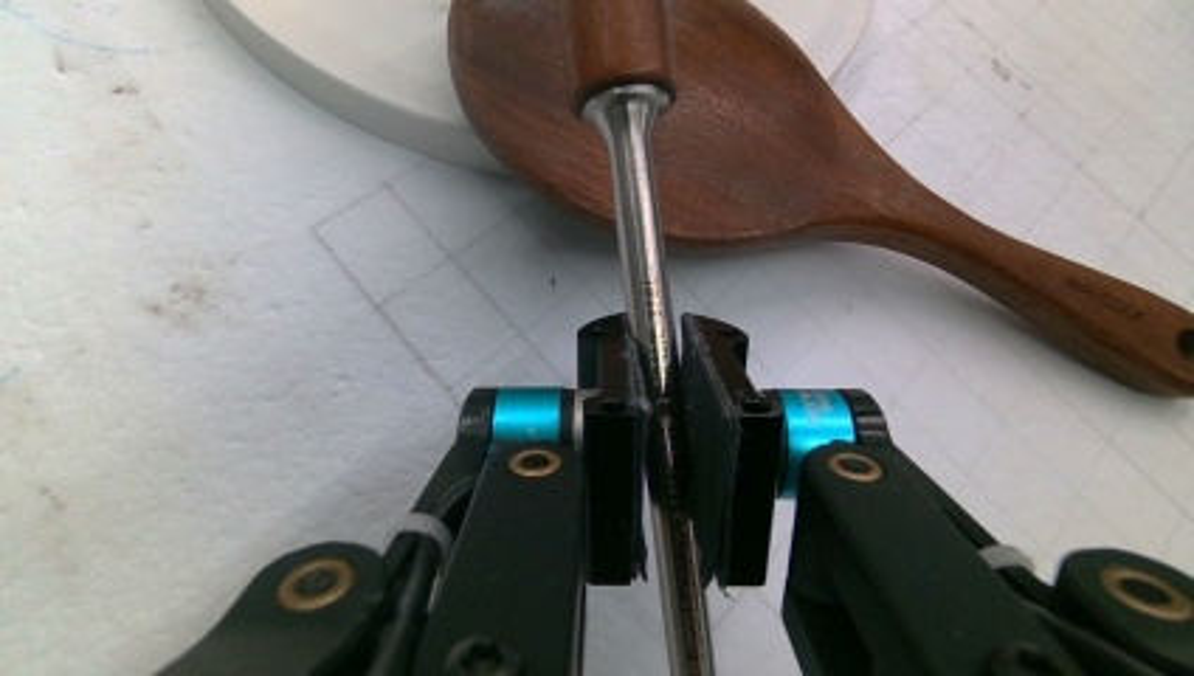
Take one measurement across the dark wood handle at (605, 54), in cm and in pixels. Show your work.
Real span ~ 1.4 cm
Edge pixels: (569, 57), (668, 51)
Span in the image = sqrt((668 - 569)**2 + (57 - 51)**2) = 99 px
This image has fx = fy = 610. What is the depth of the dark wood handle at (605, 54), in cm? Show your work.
Distance from the camera = focal length * real span / span in the image = 610 * 1.4 / 99 = 8.6 cm
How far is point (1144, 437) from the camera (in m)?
0.16
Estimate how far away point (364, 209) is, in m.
0.14
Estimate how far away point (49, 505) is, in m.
0.11
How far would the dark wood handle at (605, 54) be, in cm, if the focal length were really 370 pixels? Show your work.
Distance from the camera = focal length * real span / span in the image = 370 * 1.4 / 99 = 5.2 cm
